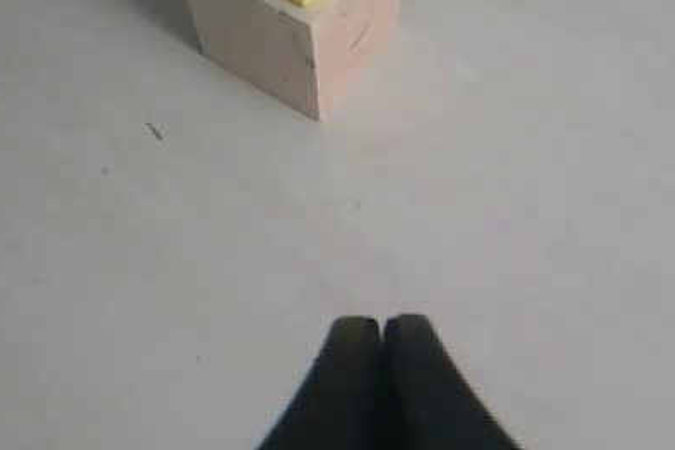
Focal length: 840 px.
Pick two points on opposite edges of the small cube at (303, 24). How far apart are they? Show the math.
Real size ≈ 10.7 cm
Edge pixels: (200, 41), (398, 10)
Size in the image = √((398 - 200)² + (41 - 10)²) = 200 px
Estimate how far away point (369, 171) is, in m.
0.429
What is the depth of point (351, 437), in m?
0.084
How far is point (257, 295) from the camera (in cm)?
39.4
